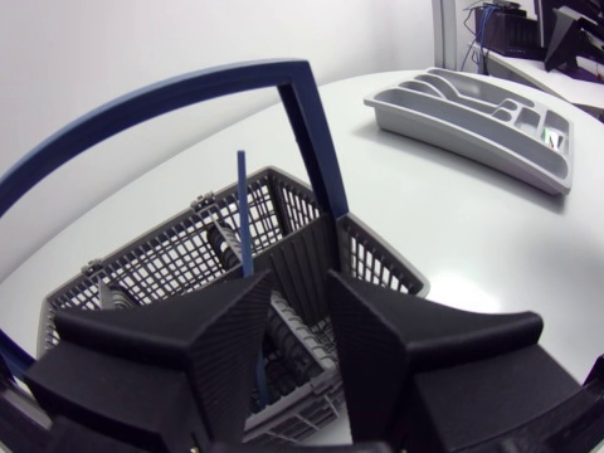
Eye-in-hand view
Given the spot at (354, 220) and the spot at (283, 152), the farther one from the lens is the spot at (283, 152).
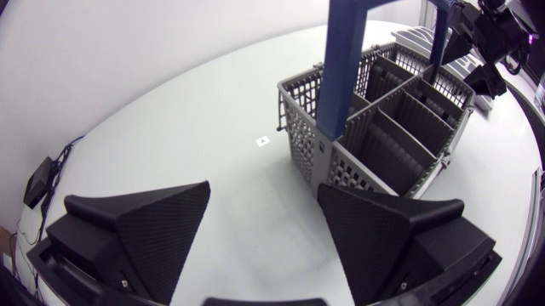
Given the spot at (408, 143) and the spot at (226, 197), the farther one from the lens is the spot at (226, 197).
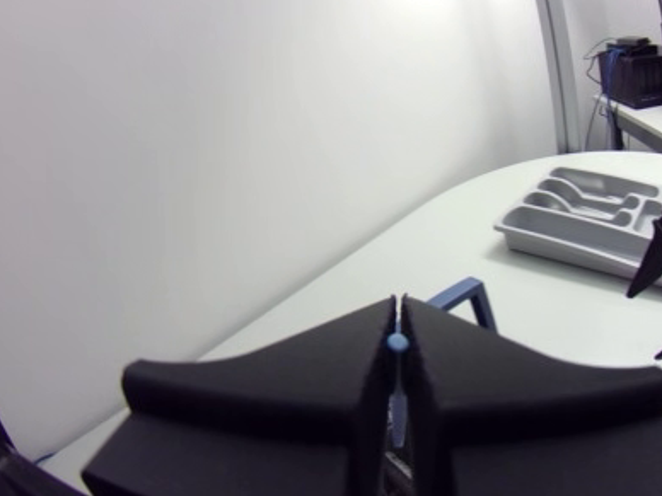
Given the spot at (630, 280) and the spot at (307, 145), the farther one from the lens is the spot at (307, 145).
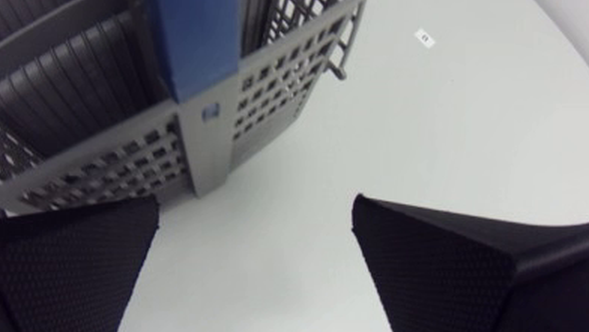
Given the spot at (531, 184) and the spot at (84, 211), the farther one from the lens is the spot at (531, 184).
